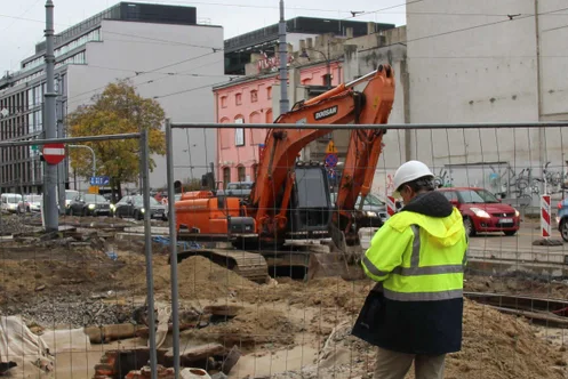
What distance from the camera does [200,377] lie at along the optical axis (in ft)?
8.68

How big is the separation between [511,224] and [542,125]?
3.18 m

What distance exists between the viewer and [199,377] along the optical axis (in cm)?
265

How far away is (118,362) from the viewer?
9796 mm

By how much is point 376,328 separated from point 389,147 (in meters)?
28.4

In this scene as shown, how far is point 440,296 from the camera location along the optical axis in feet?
17.4

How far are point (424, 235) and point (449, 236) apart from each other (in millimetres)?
153

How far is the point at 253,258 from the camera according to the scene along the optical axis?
16.9 metres

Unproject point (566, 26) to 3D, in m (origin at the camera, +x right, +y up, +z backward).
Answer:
(12.10, 6.97, -40.71)

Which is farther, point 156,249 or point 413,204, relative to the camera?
point 156,249

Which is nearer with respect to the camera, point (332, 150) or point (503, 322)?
point (503, 322)

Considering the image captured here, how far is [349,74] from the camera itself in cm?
5270

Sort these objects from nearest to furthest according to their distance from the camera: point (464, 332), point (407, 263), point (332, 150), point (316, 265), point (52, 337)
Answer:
point (407, 263)
point (464, 332)
point (52, 337)
point (316, 265)
point (332, 150)

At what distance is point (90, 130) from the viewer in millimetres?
59345

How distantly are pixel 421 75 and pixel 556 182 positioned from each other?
1610 inches

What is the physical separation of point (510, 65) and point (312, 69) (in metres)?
16.2

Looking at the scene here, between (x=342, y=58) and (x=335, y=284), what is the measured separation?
41.5m

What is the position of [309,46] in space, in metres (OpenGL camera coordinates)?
(1.56, 8.89, -58.85)

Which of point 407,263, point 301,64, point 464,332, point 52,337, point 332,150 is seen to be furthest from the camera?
point 301,64

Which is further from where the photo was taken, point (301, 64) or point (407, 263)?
point (301, 64)

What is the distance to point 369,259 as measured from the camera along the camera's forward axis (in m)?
5.20

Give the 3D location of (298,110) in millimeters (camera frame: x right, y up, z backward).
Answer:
(280, 1496, -17850)

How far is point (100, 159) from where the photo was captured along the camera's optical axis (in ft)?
194
